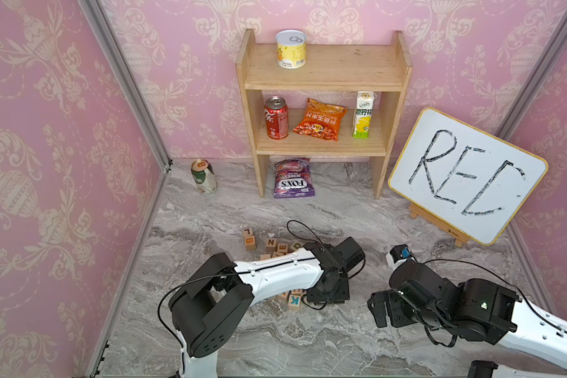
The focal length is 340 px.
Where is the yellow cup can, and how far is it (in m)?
(291, 44), 0.800 m
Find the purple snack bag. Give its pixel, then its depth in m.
(293, 178), 1.127 m
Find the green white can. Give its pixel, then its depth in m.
(203, 174), 1.060 m
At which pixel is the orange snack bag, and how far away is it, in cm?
(321, 120), 98.6 cm
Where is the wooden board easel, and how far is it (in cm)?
(459, 238), 97.2 cm
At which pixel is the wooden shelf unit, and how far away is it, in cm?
(385, 69), 84.2 cm
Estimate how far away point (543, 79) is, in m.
0.97
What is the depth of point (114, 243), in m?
0.96
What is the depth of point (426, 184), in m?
1.01
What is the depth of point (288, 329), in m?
0.85
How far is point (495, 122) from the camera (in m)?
1.14
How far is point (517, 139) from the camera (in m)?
1.10
